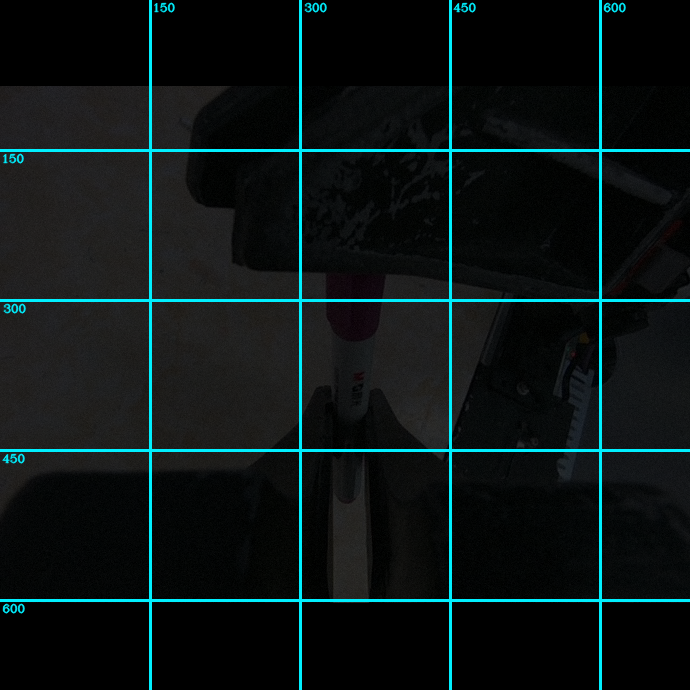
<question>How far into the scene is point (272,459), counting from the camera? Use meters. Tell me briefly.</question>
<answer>It's 0.085 m away.</answer>
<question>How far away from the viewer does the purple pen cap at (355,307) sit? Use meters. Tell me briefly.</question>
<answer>I'd estimate 0.088 m.</answer>
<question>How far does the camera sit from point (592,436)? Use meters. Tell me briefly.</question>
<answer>About 0.437 m from the camera.</answer>
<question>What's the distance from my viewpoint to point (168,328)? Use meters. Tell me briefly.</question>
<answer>It's about 0.357 m away.</answer>
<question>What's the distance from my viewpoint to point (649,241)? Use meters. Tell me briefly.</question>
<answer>It's about 0.083 m away.</answer>
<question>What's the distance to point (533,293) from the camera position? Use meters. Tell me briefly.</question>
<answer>About 0.084 m from the camera.</answer>
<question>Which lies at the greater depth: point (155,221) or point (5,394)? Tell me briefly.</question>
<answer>Point (155,221) lies farther out.</answer>
